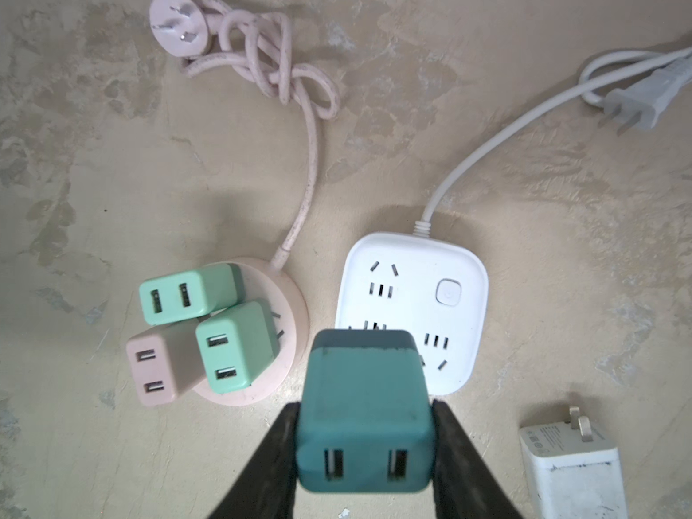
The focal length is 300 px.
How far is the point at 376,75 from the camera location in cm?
21.8

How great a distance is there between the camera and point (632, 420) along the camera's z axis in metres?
0.209

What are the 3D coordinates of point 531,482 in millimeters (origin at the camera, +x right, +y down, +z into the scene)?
(135, 152, 211)

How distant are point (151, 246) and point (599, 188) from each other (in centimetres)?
34.7

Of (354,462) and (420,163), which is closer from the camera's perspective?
(354,462)

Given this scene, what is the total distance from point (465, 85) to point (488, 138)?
39mm

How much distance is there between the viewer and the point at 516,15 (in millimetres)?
198

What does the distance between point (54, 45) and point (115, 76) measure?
60mm

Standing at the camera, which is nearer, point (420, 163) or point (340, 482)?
point (340, 482)

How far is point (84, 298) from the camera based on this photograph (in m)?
0.276

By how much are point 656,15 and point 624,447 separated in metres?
0.285

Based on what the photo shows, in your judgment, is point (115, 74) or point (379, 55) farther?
point (115, 74)

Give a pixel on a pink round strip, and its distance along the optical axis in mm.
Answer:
(297,310), 223 mm

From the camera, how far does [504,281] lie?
21.5 cm

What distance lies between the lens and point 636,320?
202 mm

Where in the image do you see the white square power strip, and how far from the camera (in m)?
(410, 286), 0.197 m

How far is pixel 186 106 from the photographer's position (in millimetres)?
245

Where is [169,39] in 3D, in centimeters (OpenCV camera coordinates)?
(-12.2, -14.4, 21.4)

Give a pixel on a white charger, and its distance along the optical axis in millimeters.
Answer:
(570, 470), 190 millimeters

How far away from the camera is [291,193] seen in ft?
0.774

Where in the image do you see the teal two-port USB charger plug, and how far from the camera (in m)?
(364, 383), 0.095 m
